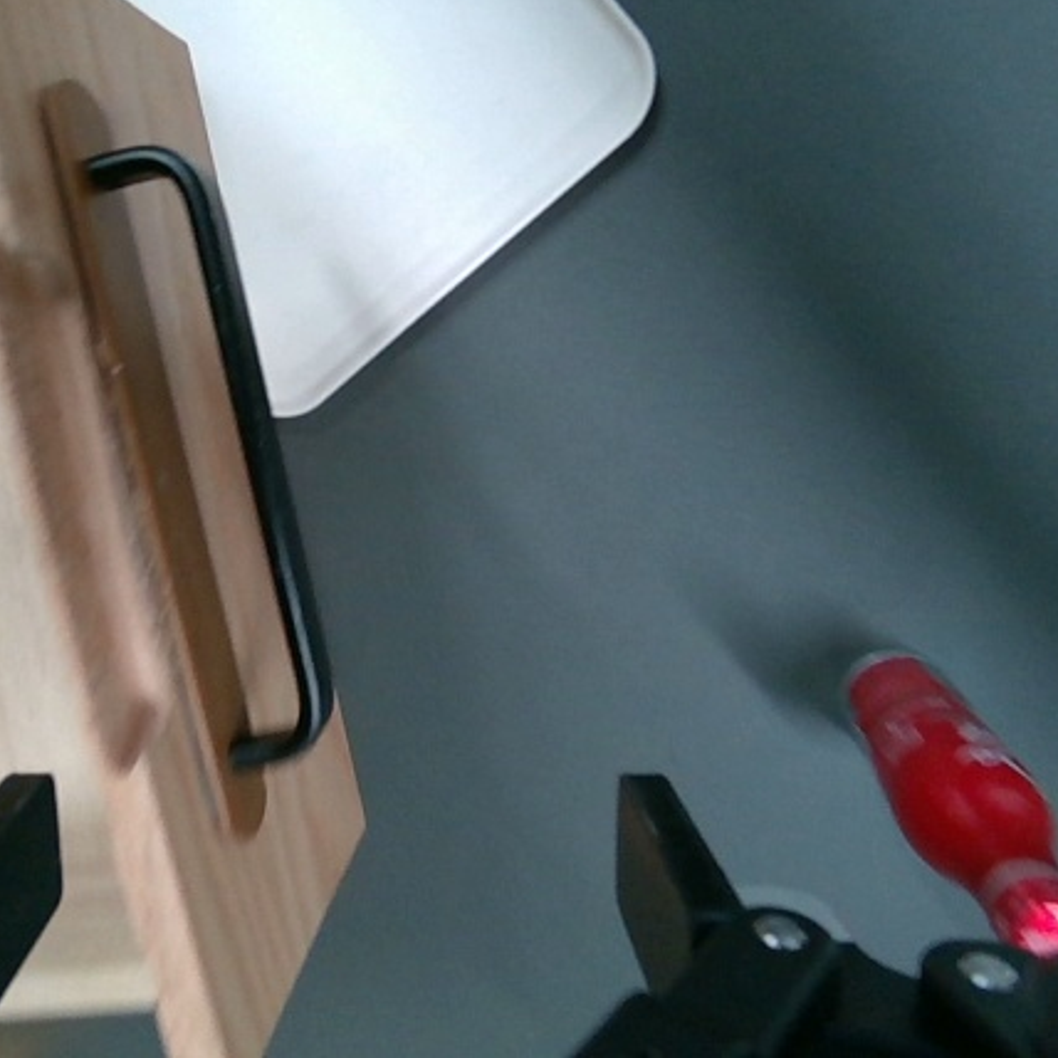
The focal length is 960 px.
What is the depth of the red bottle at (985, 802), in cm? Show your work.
True span ≈ 4.9 cm
Endpoints: (923, 856), (1024, 769)
Apparent span = √((1024 - 923)² + (856 - 769)²) = 133 px
Depth = focal length × true span / apparent span = 960 × 4.9 / 133 = 35.4 cm
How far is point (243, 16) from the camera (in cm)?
49.4
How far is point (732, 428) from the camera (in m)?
0.47
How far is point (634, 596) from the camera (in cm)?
49.5
